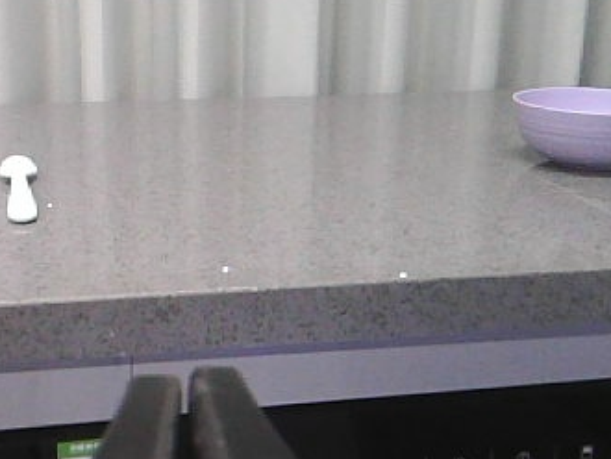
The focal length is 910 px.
The camera is separated from point (582, 391) by 0.652 m.
Point (123, 389) and point (310, 67) sit about 0.705 m from each other.
The distance between the lens and point (152, 2) is 1.135 m.
From where the picture was taken, point (310, 67) is about 1.181 m away.
Given point (80, 100) and point (123, 389), the farther one from the lens is point (80, 100).
The vector from point (532, 315) to point (80, 100) has a length of 0.711 m.
